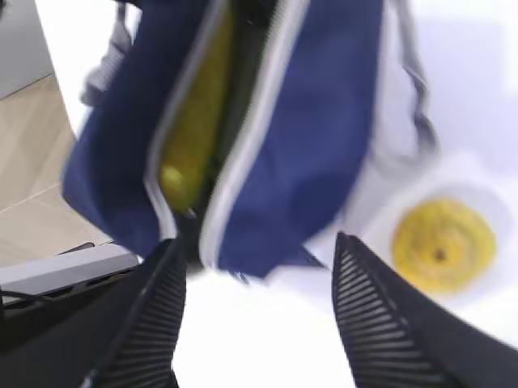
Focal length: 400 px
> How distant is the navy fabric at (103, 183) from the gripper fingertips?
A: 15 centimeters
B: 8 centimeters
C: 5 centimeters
A
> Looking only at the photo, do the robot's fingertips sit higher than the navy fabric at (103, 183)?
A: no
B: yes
A
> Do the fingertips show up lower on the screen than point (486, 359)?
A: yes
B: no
B
